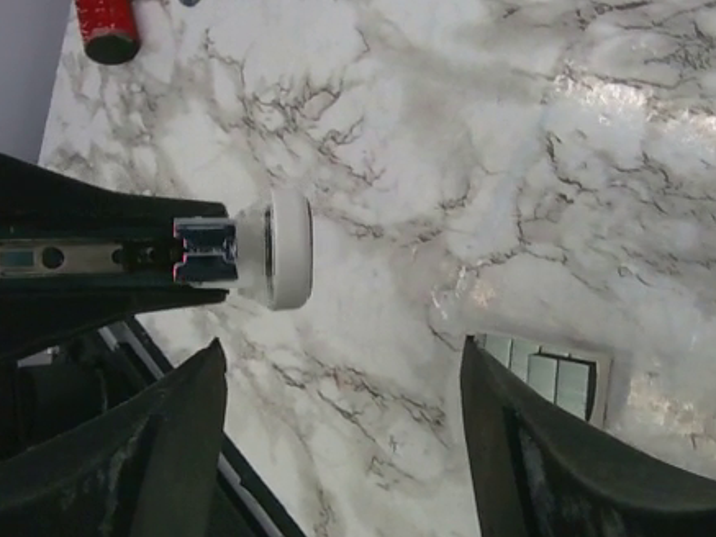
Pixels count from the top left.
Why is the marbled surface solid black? It isn't; it's whitish with dark veins.
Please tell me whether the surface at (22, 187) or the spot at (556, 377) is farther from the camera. The spot at (556, 377).
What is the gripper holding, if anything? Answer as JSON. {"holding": null}
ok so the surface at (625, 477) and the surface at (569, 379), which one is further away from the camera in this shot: The surface at (569, 379).
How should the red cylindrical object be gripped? Gently, around its sides
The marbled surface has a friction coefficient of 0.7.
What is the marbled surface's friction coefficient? 0.7
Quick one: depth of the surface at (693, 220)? 8.6 inches.
